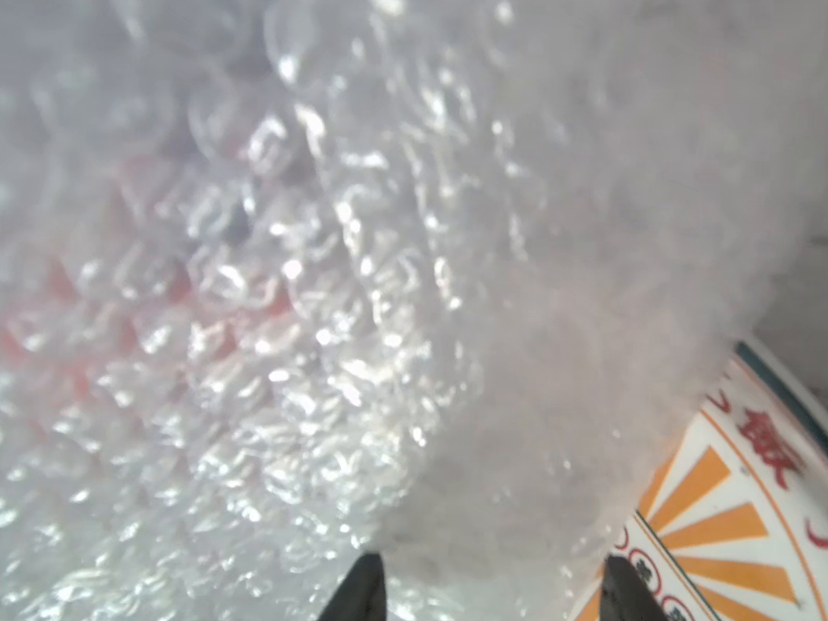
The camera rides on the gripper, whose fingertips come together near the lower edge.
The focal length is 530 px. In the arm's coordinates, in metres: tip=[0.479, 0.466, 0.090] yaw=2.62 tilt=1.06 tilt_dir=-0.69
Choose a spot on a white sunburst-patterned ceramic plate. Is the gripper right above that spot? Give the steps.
White sunburst-patterned ceramic plate: at (767, 542)
Where the gripper would land: (703, 487)
Gap right in the image ≈ 0.016 m
Gap up in the image ≈ -0.002 m
Image right, in the arm's axes = (cos(yaw), sin(yaw)) = (cos(2.62), sin(2.62)) = (-0.867, 0.498)
Image up, in the arm's axes = (-sin(yaw), cos(yaw)) = (-0.498, -0.867)
Move = gap right * image right + gap up * image up = 0.016 * (-0.867, 0.498) + (-0.002) * (-0.498, -0.867) = (-0.013, 0.010) m
Goal = tip + move = (0.479, 0.466) + (-0.013, 0.010) = (0.466, 0.476) m
Distance to move = sqrt((-0.013)^2 + 0.010^2) = 0.016 m
Lined up (within 0.02 m)? 0.016 < 0.02, so yes
